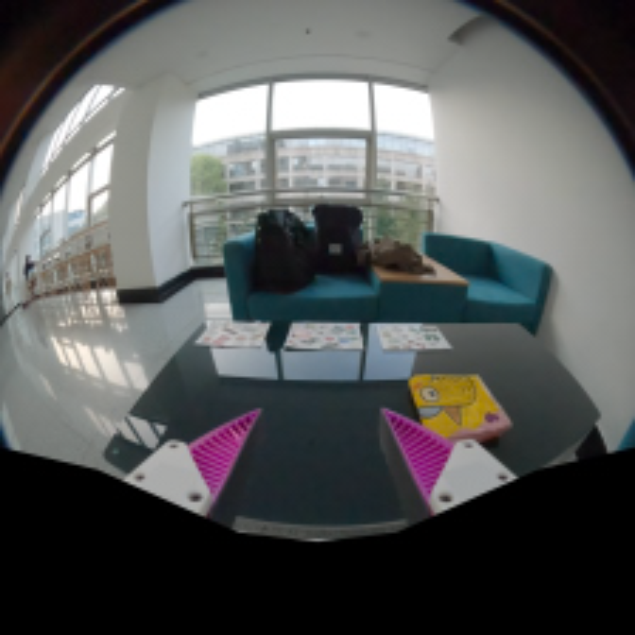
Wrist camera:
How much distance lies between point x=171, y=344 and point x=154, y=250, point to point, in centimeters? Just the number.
138.6

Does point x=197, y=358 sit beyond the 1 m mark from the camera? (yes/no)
no

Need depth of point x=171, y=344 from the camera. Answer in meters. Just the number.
1.622

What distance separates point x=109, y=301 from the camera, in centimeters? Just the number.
251.8

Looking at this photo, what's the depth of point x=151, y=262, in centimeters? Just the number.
227.1

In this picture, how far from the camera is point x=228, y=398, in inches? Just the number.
18.5

